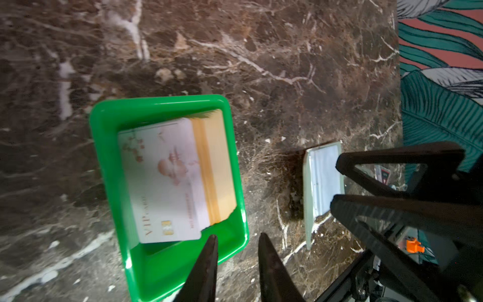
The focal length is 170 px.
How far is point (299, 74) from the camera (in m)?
0.254
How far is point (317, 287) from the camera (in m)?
0.280
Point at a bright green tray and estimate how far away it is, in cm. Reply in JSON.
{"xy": [157, 103], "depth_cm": 11.9}
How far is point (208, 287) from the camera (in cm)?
6.5
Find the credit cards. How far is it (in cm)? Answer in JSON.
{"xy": [167, 180], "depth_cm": 13.2}
